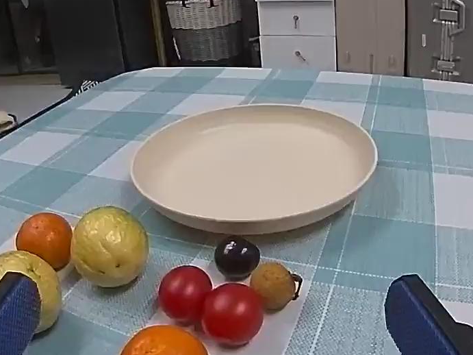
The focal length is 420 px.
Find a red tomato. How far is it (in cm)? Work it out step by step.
Position in the image: (233, 312)
Opposite edges: (203, 306), (262, 321)
Size in pixels = √((262 − 203)² + (321 − 306)²) = 61 px
Physical size ≈ 2.9 cm
Depth = focal length × physical size ÷ size in pixels = 420 × 2.9 ÷ 61 = 20.0 cm
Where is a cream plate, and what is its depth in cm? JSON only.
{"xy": [259, 166], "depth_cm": 35.2}
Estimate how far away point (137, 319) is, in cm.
22.1
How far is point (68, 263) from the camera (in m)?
0.27
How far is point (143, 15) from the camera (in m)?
2.07
